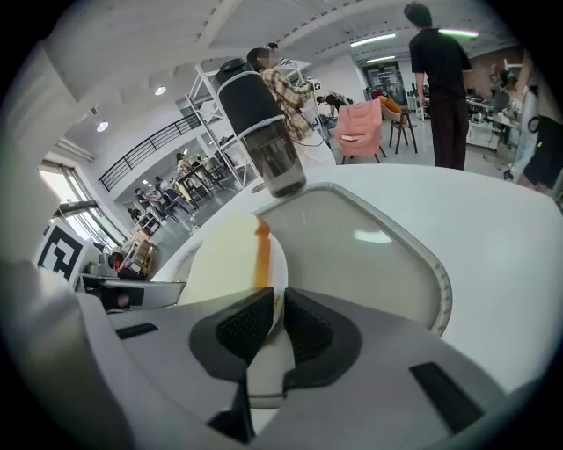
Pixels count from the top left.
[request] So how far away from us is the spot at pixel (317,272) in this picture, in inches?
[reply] Roughly 4.8 in from the viewpoint.
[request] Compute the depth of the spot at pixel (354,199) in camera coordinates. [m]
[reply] 0.168 m from the camera.
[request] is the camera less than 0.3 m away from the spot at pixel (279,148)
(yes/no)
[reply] Yes
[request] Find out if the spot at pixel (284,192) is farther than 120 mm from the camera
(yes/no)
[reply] Yes
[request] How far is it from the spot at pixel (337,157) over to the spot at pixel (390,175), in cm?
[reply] 240.8 cm or so.
